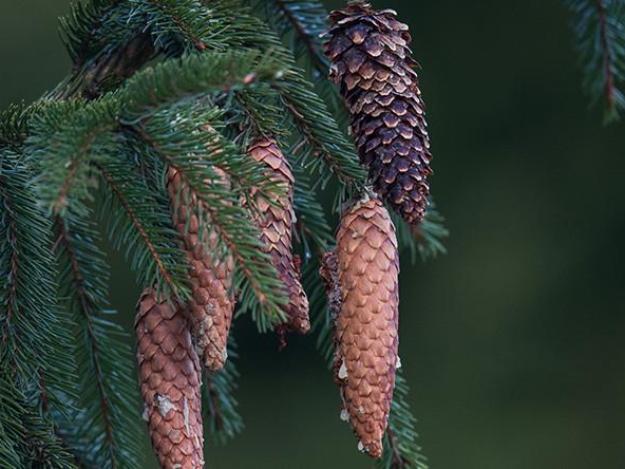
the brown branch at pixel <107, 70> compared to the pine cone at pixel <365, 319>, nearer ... The pine cone
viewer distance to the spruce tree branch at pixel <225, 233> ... 66 cm
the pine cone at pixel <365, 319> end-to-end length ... 12 cm
